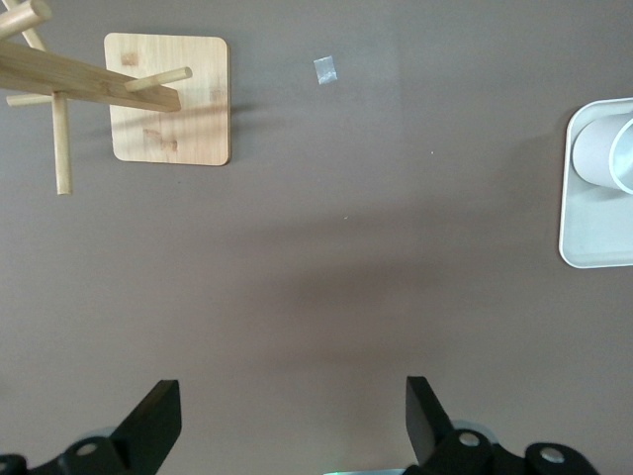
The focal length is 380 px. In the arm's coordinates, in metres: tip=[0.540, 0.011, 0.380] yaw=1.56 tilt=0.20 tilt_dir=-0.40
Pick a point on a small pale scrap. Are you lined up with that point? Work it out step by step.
Small pale scrap: pixel (326, 73)
Where the gripper would land: (333, 210)
Error right in the image: about -0.007 m
Error up in the image: about 0.177 m
Image right, in the arm's axes = (cos(yaw), sin(yaw)) = (cos(1.56), sin(1.56)) = (0.011, 1.000)
Image up, in the arm's axes = (-sin(yaw), cos(yaw)) = (-1.000, 0.011)
Move = error right * image right + error up * image up = -0.007 * (0.011, 1.000) + 0.177 * (-1.000, 0.011) = (-0.177, -0.005) m
Goal = tip + move = (0.540, 0.011) + (-0.177, -0.005) = (0.363, 0.006) m
Length of the move = sqrt((-0.177)^2 + (-0.005)^2) = 0.177 m
Lined up (within 0.02 m)? 0.177 >= 0.02, so no
